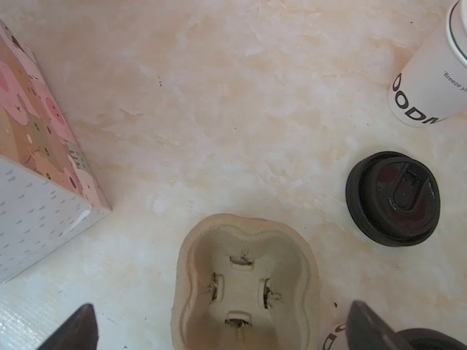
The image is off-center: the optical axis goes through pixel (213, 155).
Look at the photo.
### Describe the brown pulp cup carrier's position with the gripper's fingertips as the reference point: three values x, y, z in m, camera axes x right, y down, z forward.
(0.024, 0.058, 0.160)

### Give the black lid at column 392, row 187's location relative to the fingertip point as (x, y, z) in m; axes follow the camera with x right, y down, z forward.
(0.167, -0.015, 0.194)

